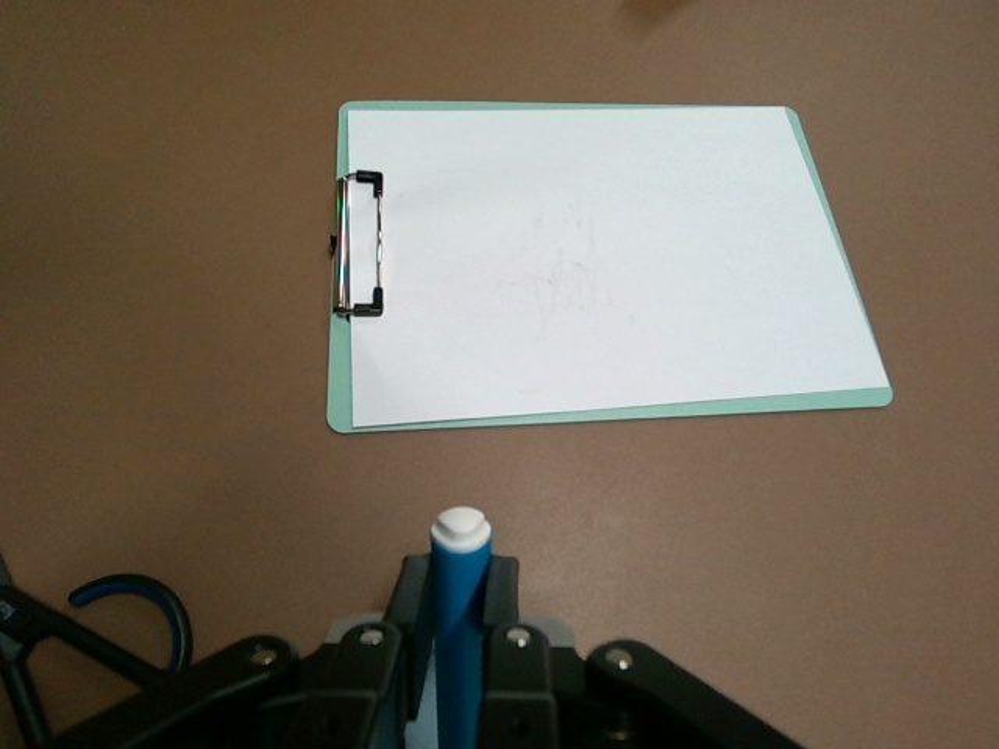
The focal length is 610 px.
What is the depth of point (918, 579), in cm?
30.0
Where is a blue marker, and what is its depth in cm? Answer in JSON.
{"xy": [459, 534], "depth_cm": 15.0}
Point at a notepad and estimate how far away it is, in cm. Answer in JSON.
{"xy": [595, 264], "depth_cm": 35.2}
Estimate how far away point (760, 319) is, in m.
0.35
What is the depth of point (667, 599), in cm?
28.5
